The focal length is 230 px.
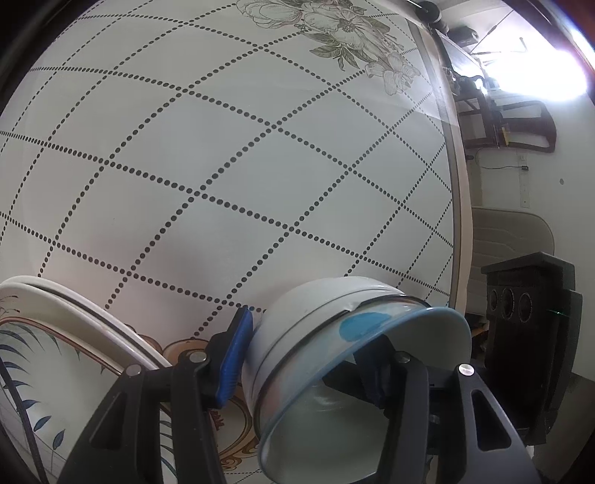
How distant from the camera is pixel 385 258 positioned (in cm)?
18.4

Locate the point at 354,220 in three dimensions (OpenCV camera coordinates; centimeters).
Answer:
(4.1, -2.4, 16.3)

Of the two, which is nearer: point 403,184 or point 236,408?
point 236,408

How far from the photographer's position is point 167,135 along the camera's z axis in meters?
0.101

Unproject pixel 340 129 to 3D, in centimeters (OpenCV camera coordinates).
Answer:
(3.0, -8.9, 14.5)

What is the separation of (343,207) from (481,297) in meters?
0.779

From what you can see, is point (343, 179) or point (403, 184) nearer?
point (343, 179)

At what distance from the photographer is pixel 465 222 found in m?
0.241

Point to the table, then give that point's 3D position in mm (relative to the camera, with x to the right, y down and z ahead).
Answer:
(222, 167), at (-43, -49, 119)

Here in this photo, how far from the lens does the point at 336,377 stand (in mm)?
107

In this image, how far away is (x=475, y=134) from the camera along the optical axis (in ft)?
4.117

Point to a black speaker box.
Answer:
(527, 317)

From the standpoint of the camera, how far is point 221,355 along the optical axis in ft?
0.266

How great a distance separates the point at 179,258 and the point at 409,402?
129 millimetres

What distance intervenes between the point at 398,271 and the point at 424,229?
0.053 meters

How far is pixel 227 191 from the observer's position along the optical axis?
0.405 ft

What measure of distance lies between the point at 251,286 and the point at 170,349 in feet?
0.233

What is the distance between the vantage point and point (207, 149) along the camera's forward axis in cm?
11.3

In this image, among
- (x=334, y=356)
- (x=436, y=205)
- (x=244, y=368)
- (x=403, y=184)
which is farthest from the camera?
(x=436, y=205)
